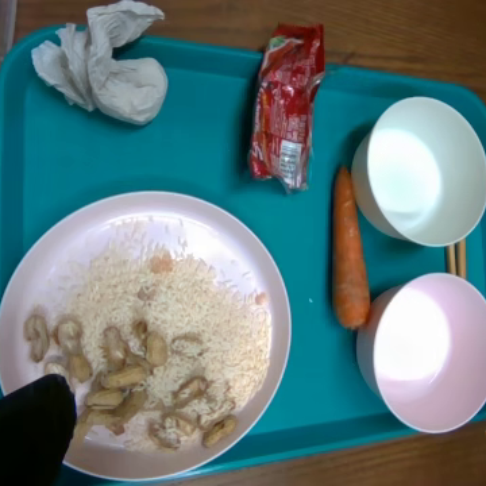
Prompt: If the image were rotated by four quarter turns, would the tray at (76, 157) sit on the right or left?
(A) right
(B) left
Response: (B) left

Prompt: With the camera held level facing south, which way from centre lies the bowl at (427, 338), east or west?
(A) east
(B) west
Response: (B) west

